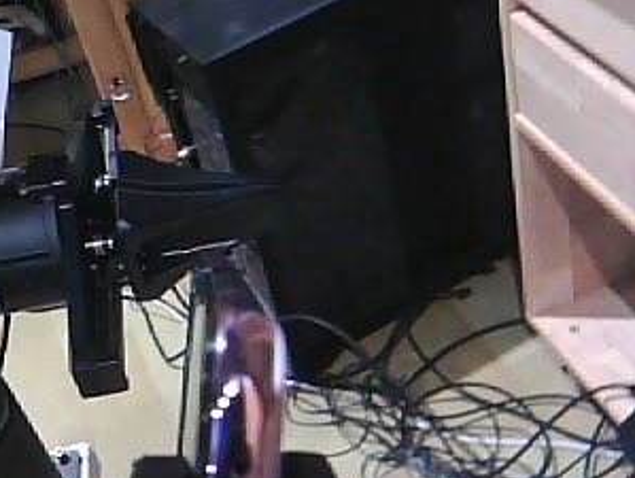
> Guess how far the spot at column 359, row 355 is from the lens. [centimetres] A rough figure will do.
160 cm
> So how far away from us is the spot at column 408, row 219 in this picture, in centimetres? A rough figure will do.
155 cm
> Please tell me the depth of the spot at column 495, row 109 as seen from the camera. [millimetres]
1528 mm
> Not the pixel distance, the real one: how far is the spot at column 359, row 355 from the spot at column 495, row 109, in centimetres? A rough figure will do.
41 cm
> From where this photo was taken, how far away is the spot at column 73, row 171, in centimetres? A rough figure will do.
44 cm
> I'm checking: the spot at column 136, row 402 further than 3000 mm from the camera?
no
